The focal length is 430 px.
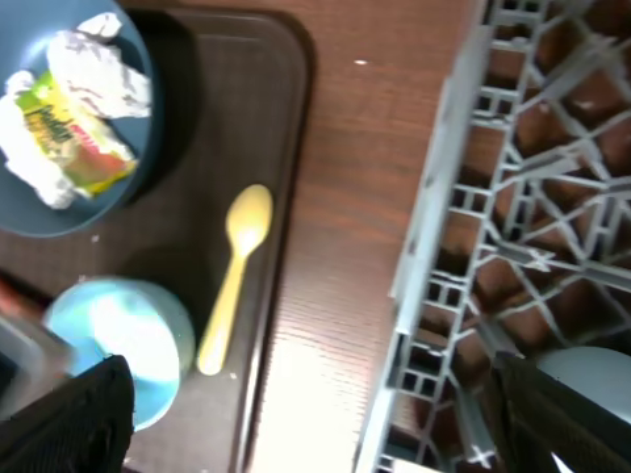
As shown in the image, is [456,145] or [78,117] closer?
[456,145]

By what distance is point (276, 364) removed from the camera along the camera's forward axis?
0.344 meters

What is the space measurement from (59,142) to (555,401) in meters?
0.389

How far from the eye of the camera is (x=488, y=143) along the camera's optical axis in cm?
29.8

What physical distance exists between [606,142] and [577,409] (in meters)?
0.271

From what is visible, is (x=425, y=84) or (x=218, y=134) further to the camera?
(x=218, y=134)

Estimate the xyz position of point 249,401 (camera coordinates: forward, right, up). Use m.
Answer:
(0.344, -0.054, -0.133)

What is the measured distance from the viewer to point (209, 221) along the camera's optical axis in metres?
0.347

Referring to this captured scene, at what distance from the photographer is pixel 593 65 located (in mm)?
225

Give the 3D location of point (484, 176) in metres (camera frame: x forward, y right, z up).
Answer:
(0.299, 0.117, 0.042)

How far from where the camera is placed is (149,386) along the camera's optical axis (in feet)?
1.103

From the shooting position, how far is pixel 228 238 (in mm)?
344

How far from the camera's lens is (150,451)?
370 mm

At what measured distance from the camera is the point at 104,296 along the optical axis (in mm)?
335

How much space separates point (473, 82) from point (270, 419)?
288 millimetres

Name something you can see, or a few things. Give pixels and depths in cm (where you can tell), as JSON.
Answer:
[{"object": "white bowl", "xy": [128, 347]}, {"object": "yellow spoon", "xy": [237, 268], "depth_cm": 34.0}]

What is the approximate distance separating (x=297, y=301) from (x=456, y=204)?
140 millimetres

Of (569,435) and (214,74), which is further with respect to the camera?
(214,74)
